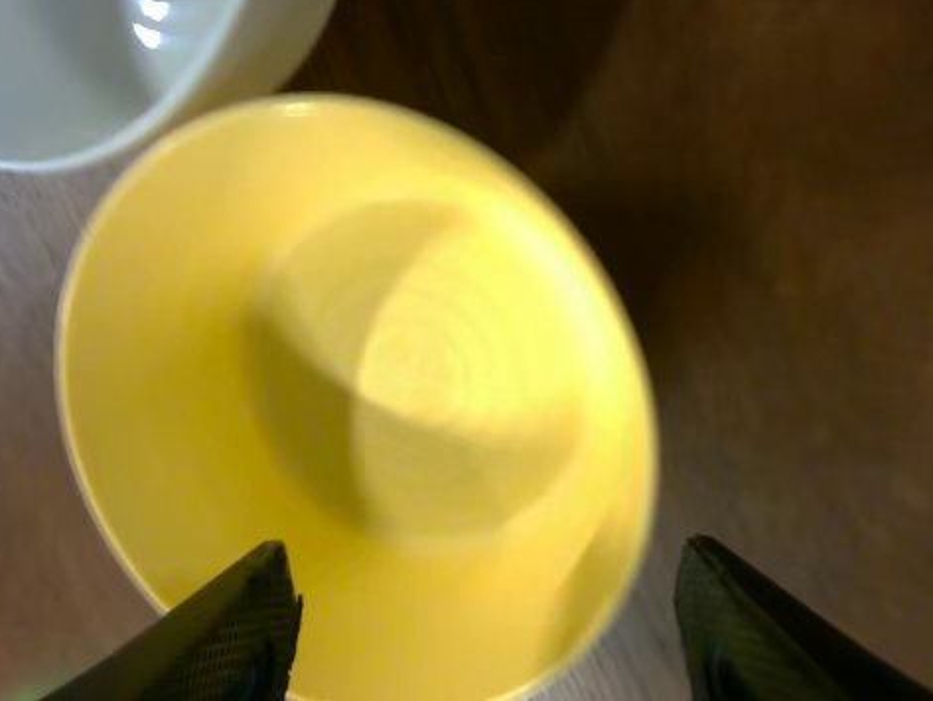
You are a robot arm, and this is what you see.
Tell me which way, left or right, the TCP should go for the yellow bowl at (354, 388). left
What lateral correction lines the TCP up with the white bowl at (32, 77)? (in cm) left 10.9 cm
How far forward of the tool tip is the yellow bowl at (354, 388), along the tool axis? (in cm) 7.1 cm
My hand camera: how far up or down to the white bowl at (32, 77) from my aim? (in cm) up 6.3 cm
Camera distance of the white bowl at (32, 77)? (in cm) 15.0 cm
